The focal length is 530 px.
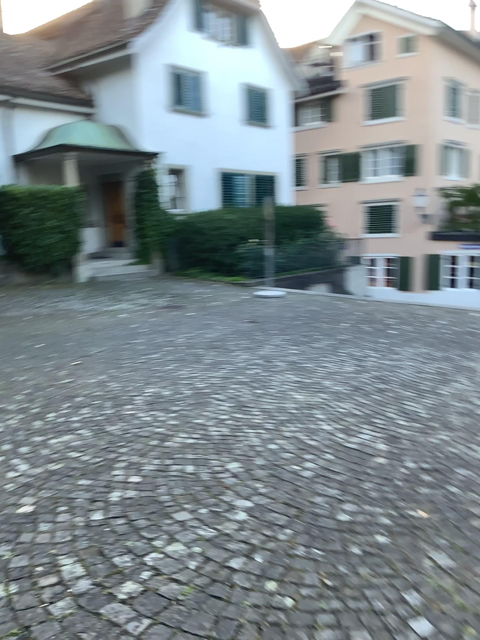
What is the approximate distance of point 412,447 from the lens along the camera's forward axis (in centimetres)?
352

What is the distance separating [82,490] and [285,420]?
1.70 meters

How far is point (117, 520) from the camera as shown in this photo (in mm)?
2498

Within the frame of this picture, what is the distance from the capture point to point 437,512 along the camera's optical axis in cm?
265

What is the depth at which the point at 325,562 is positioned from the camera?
2.22 meters

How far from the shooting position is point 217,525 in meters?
2.48

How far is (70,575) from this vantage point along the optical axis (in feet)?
6.82

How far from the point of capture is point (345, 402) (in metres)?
4.48

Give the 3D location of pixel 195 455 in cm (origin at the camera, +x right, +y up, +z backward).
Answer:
(-27, -89, -331)

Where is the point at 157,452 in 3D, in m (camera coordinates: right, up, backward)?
(-0.51, -0.88, -3.33)

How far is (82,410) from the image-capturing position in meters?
4.11

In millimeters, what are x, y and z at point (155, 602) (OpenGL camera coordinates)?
(-306, -1055, -1931)

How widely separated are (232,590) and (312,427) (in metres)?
1.95

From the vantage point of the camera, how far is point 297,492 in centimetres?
285

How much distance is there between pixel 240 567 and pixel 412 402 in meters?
2.77

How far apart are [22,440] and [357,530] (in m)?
2.21
